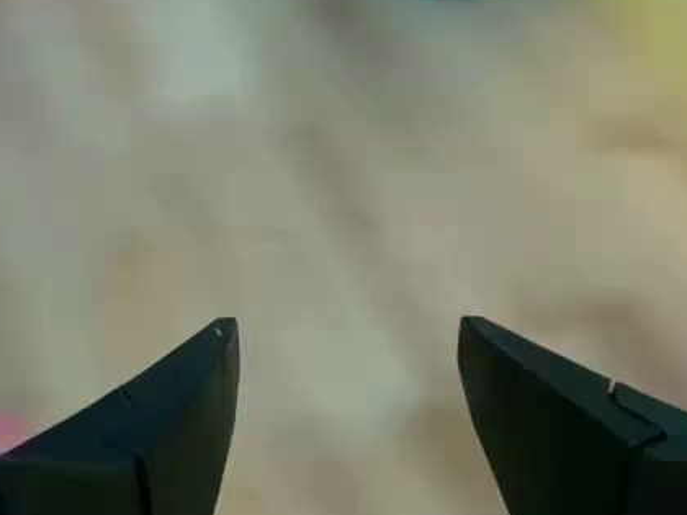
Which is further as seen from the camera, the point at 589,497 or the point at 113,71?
the point at 113,71

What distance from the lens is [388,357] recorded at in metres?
0.230

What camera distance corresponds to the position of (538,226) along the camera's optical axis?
229 millimetres

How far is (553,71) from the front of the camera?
9.64 inches

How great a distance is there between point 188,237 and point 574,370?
218 mm

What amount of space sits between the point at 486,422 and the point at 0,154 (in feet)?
1.097

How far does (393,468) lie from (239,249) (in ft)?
0.400

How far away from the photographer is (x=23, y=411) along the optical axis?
0.267 metres

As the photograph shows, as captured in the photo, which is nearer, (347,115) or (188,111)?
(347,115)

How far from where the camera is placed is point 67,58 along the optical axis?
1.062ft

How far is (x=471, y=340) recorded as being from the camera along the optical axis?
11.2cm

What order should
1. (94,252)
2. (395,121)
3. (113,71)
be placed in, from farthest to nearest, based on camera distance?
(113,71), (94,252), (395,121)

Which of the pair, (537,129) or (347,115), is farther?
(347,115)

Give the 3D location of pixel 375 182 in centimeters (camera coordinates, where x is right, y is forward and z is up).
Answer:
(1.4, 25.2, 3.5)

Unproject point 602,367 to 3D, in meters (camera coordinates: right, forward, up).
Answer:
(0.099, 0.210, -0.042)

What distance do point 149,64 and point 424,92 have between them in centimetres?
16.3

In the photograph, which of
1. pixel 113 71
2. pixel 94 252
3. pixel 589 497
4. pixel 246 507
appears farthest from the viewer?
pixel 113 71

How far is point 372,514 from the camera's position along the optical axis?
0.216m

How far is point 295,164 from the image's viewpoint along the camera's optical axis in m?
0.265

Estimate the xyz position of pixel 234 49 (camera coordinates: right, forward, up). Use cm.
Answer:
(-6.1, 29.3, 11.5)

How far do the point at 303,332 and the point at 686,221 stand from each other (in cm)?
16.2

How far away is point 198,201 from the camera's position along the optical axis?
0.897ft
